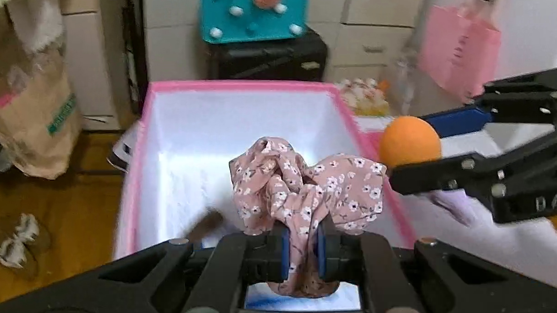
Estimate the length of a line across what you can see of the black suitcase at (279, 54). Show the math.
Physical size: about 35.7 cm
Edges: (208, 54), (328, 54)
Apparent size = 328 - 208 = 120 px
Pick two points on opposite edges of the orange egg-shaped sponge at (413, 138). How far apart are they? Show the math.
Physical size: about 3.6 cm
Edges: (378, 145), (438, 134)
Apparent size = sqrt((438 - 378)^2 + (145 - 134)^2) = 61 px
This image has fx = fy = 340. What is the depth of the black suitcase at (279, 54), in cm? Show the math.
Distance = focal length * physical size / apparent size = 340 * 35.7 / 120 = 101.2 cm
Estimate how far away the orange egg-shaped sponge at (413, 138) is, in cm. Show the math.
Distance = focal length * physical size / apparent size = 340 * 3.6 / 61 = 20.1 cm
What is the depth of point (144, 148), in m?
0.276
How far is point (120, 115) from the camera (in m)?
1.257
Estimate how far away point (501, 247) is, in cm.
37.7
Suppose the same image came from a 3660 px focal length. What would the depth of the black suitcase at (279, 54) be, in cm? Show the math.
Distance = focal length * physical size / apparent size = 3660 * 35.7 / 120 = 1088.9 cm
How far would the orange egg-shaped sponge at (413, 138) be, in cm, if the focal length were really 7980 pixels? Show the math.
Distance = focal length * physical size / apparent size = 7980 * 3.6 / 61 = 471.0 cm
